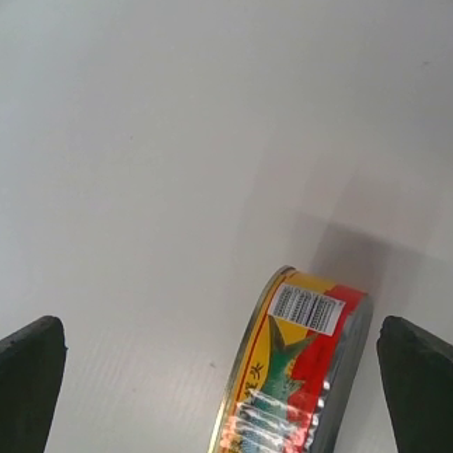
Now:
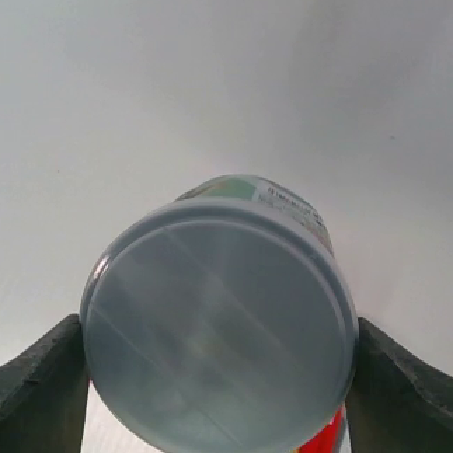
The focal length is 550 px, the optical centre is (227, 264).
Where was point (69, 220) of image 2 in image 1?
[140, 176]
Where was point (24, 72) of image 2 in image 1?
[108, 56]
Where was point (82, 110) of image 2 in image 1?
[150, 80]
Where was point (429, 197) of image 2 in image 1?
out of view
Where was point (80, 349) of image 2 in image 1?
on the gripper
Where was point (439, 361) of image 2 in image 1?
out of view
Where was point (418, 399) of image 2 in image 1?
on the gripper
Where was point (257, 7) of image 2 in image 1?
out of view
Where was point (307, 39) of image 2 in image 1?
out of view
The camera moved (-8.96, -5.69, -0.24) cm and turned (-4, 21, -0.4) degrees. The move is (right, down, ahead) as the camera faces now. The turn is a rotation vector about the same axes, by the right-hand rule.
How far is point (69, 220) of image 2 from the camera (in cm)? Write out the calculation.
Match in image 1: (140, 176)
Lens distortion: small
Corrected for the turn = (140, 176) rotated by (4, -21, 0.4) degrees = (-93, 119)
Parallax in x = -93 - 69 = -162 px
Pixels from centre = -93 - 227 = -320 px
Depth = (focal length * move right - pixels from centre * move ahead) / parallax = (550 * (-8.96) - (-320) * (-0.24)) / (-162) = (-4928 - 76.8) / (-162) = -5004.8 / (-162) = 30.9 cm
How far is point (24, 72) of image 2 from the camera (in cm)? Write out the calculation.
Match in image 1: (108, 56)
Lens distortion: small
Corrected for the turn = (108, 56) rotated by (4, -21, 0.4) degrees = (-140, -32)
Parallax in x = -140 - 24 = -164 px
Pixels from centre = -140 - 227 = -367 px
Depth = (focal length * move right - pixels from centre * move ahead) / parallax = (550 * (-8.96) - (-367) * (-0.24)) / (-164) = (-4928 - 88.08) / (-164) = -5016.08 / (-164) = 30.6 cm
